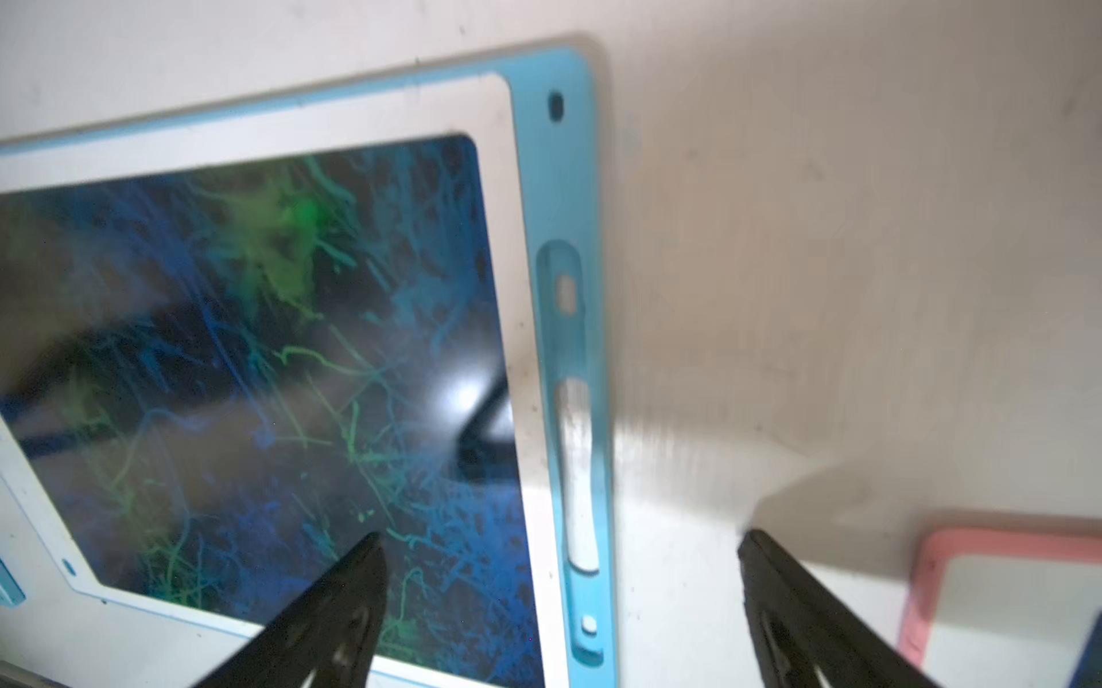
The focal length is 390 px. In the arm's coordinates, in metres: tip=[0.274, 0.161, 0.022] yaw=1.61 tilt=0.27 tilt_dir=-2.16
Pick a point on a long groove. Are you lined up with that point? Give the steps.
Long groove: at (573, 417)
Going straight down, the gripper lands at: (565, 521)
Gap right in the picture: about 0.001 m
Gap up in the picture: about 0.030 m
Picture right, in the arm's axes = (cos(yaw), sin(yaw)) = (cos(1.61), sin(1.61)) = (-0.039, 0.999)
Picture up, in the arm's axes = (-sin(yaw), cos(yaw)) = (-0.999, -0.039)
Move = gap right * picture right + gap up * picture up = 0.001 * (-0.039, 0.999) + 0.030 * (-0.999, -0.039) = (-0.030, 0.000) m
New position = tip + move = (0.274, 0.161) + (-0.030, 0.000) = (0.244, 0.161) m
Length of the move = sqrt((-0.030)^2 + 0.000^2) = 0.030 m
Lined up (within 0.02 m)? 0.030 >= 0.02, so no
